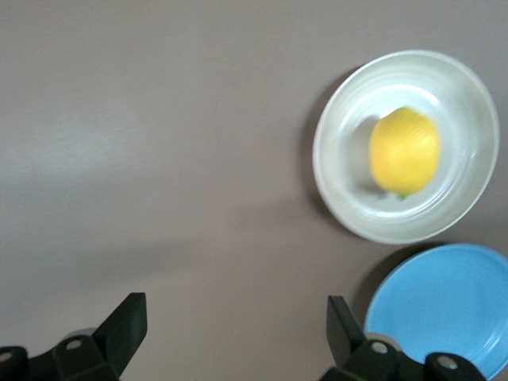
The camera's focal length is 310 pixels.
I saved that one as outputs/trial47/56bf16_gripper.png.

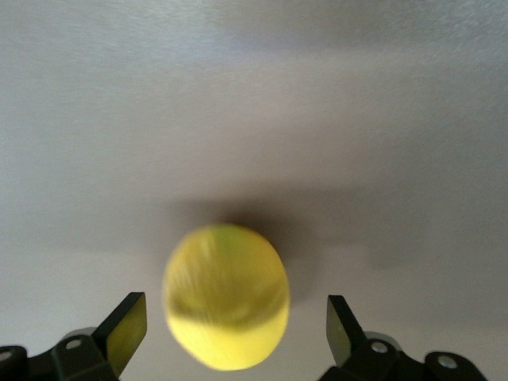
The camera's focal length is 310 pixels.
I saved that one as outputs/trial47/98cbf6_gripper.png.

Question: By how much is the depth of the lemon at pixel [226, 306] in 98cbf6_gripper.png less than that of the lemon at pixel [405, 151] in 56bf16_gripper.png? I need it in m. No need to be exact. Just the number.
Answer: 0.15

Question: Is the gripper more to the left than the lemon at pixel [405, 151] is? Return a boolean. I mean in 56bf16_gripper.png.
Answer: true

